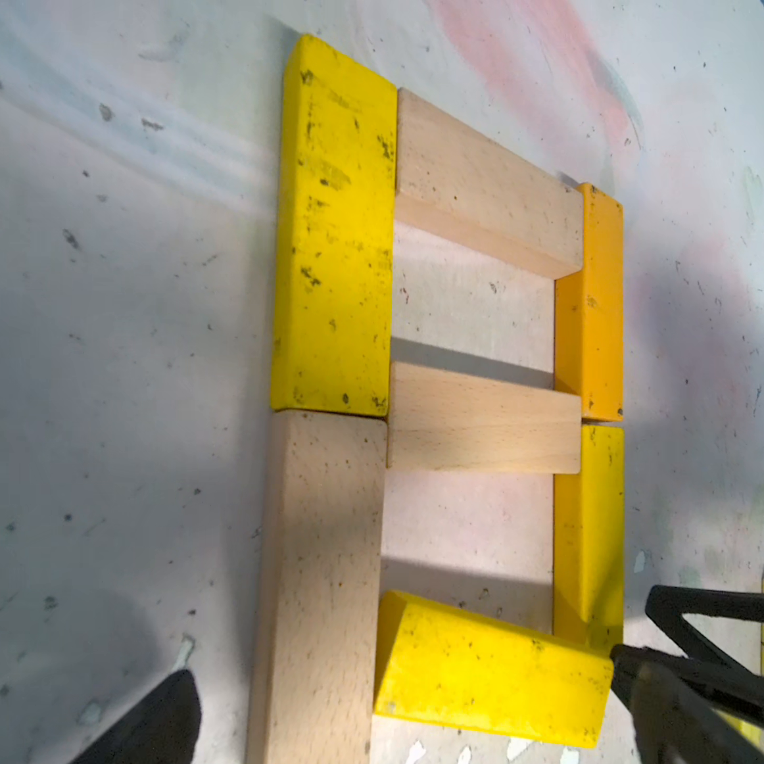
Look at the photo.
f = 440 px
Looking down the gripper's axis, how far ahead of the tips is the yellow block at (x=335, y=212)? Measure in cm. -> 6.6
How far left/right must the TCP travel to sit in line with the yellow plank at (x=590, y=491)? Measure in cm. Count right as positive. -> 7.0
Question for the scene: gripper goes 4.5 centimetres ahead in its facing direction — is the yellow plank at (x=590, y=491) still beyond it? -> yes
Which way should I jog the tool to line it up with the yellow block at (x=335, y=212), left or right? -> left
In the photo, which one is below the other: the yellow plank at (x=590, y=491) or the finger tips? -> the finger tips
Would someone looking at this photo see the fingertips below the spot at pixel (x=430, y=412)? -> yes
